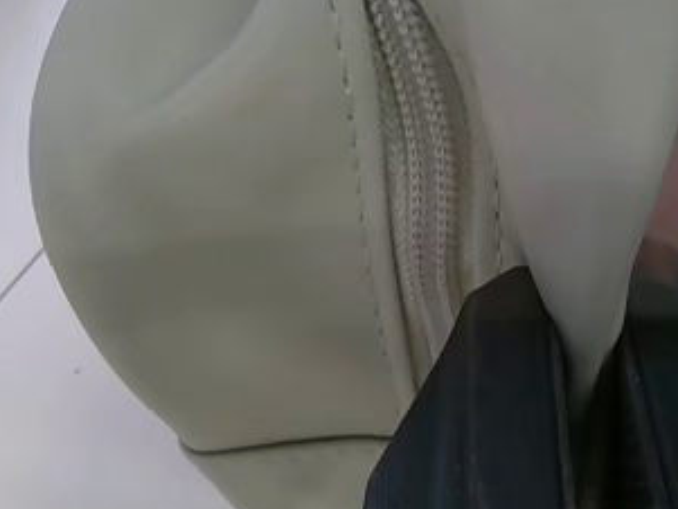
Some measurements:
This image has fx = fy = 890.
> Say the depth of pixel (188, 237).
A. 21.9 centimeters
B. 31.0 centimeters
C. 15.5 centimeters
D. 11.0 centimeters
D.
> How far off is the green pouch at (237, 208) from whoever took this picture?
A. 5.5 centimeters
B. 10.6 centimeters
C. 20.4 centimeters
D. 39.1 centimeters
B.
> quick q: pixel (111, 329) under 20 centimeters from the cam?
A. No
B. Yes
B.
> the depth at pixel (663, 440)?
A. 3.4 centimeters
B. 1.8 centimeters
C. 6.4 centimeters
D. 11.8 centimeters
C.
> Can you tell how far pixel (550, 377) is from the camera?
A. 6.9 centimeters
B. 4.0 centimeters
A.
